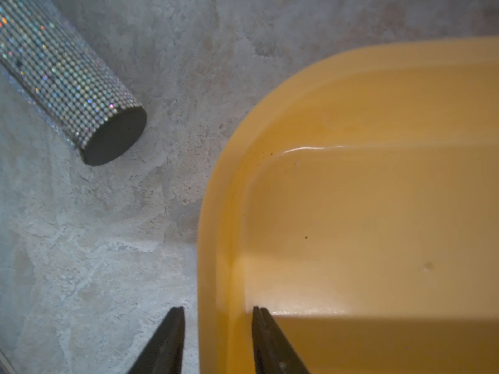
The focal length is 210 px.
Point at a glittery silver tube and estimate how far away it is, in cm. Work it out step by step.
Position in the image: (51, 71)
Edges: (21, 86), (79, 33)
Apparent size = sqrt((79 - 21)^2 + (86 - 33)^2) = 79 px
Physical size: about 3.3 cm
Depth = focal length * physical size / apparent size = 210 * 3.3 / 79 = 8.8 cm
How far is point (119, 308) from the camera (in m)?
0.14
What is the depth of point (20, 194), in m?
0.13
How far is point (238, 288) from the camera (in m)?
0.12
